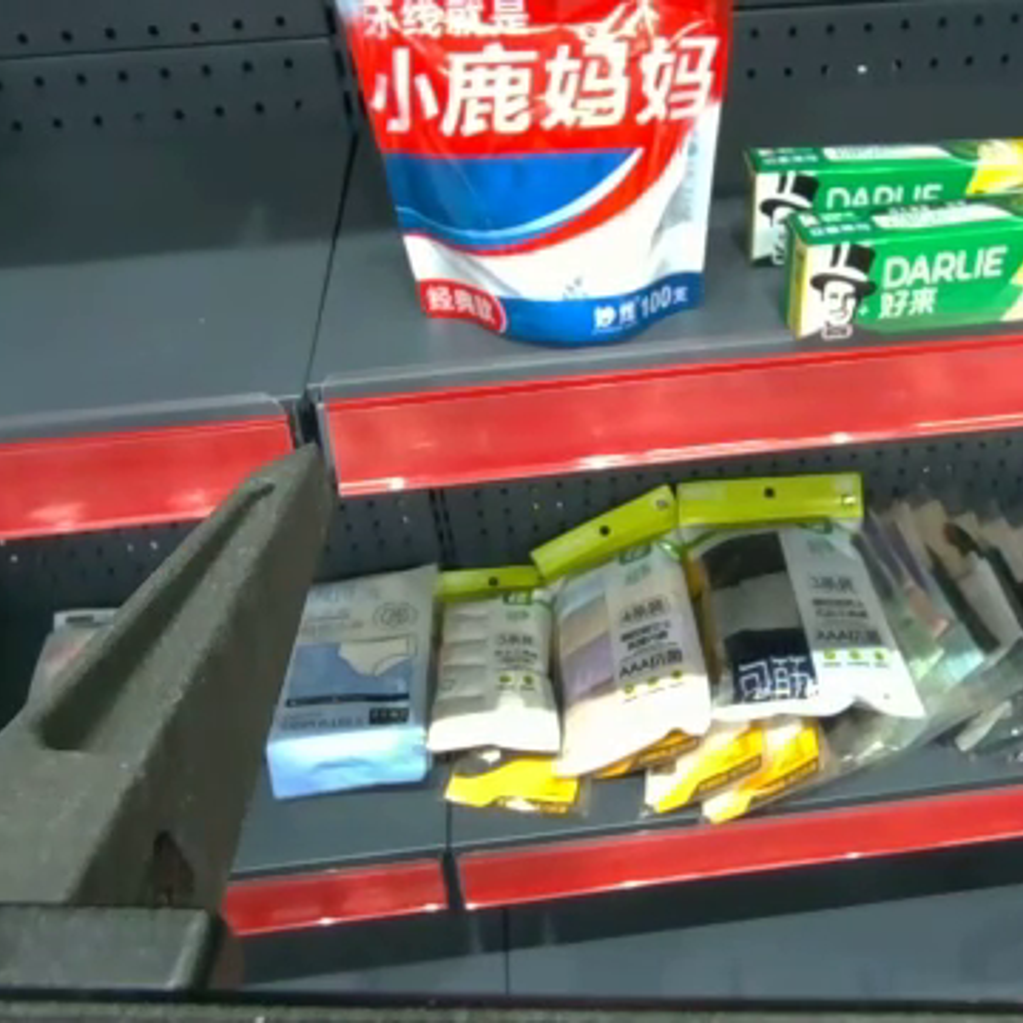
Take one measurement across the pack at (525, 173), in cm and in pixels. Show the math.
Actual size ≈ 12.9 cm
Opposite edges: (387, 173), (711, 173)
Apparent size = 711 - 387 = 324 px
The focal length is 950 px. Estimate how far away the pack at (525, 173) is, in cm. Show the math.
Depth = focal length × actual size / apparent size = 950 × 12.9 / 324 = 37.8 cm
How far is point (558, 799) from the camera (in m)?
0.70
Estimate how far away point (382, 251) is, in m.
0.48
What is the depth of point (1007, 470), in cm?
87.1
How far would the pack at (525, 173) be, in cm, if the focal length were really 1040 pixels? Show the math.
Depth = focal length × actual size / apparent size = 1040 × 12.9 / 324 = 41.4 cm
